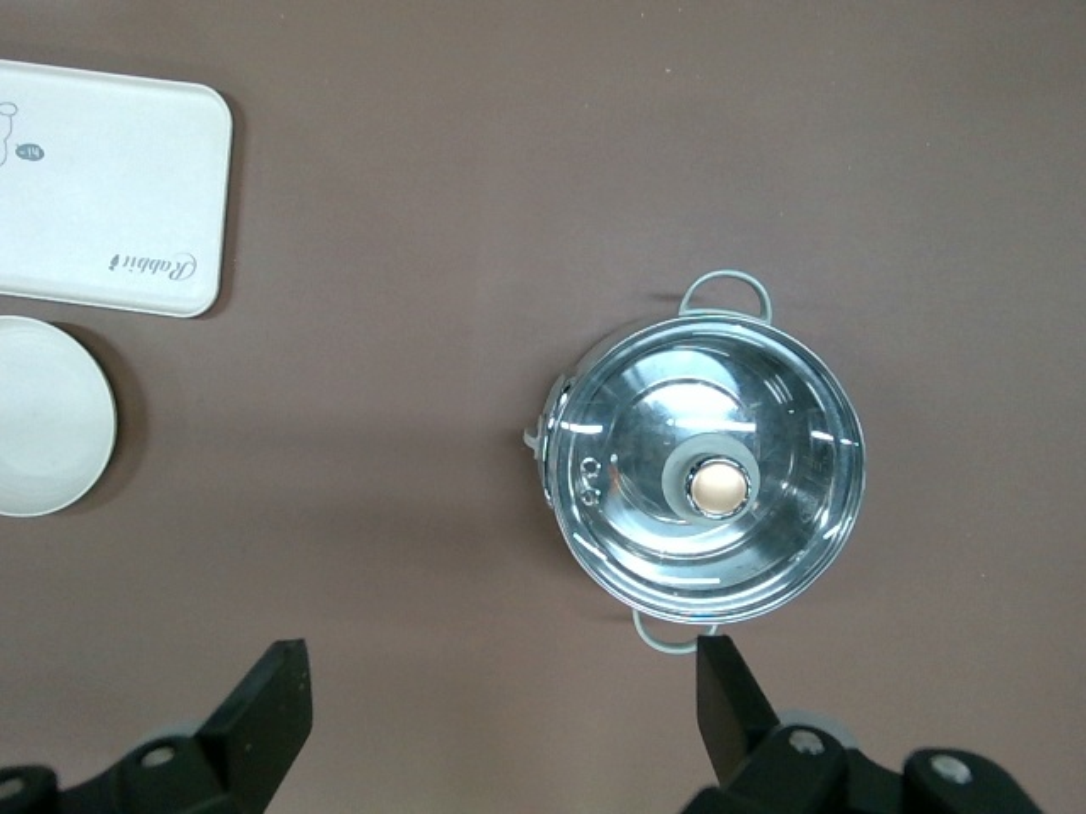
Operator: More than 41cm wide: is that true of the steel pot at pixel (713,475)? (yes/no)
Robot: No.
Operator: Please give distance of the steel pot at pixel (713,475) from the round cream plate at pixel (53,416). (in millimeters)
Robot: 646mm.
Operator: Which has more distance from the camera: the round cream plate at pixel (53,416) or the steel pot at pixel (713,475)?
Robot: The round cream plate.
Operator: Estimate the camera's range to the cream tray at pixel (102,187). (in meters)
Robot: 0.635m.
